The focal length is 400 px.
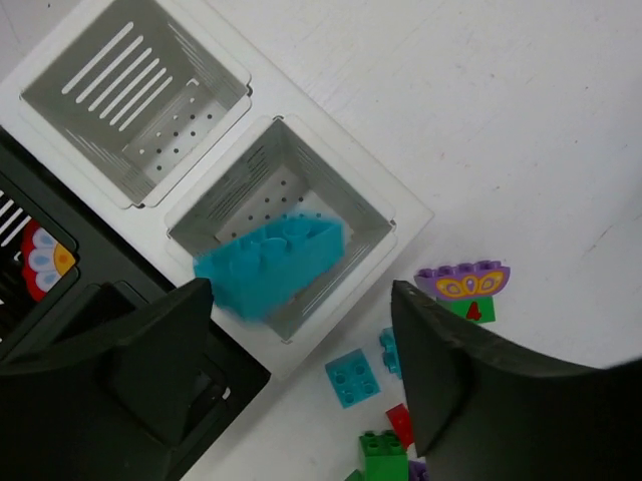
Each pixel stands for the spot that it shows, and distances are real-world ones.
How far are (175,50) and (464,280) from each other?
0.805 feet

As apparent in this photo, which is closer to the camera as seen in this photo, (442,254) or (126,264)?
(126,264)

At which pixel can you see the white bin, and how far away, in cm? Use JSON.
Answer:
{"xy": [401, 215], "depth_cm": 18.5}

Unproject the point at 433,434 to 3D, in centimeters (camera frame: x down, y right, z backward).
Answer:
(4.7, 2.9, -9.6)

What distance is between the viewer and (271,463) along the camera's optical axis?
31.1cm

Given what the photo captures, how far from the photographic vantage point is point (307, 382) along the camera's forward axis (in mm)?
312

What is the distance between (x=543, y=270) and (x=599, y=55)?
0.184m

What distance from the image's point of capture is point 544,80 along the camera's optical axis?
1.051 feet

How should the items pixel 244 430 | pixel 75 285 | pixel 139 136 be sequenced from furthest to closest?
pixel 244 430
pixel 139 136
pixel 75 285

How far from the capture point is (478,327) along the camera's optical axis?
9.6cm

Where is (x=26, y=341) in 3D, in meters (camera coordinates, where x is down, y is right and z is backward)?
(0.044, -0.130, -0.177)

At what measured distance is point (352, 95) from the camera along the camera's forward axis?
1.032 feet

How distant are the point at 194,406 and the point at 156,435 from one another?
9.4 centimetres

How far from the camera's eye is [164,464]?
0.350 feet

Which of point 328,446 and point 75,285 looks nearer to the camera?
point 75,285

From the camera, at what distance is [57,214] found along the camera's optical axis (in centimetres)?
17.8

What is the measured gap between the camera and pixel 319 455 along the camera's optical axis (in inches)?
12.32

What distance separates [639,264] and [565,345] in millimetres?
92
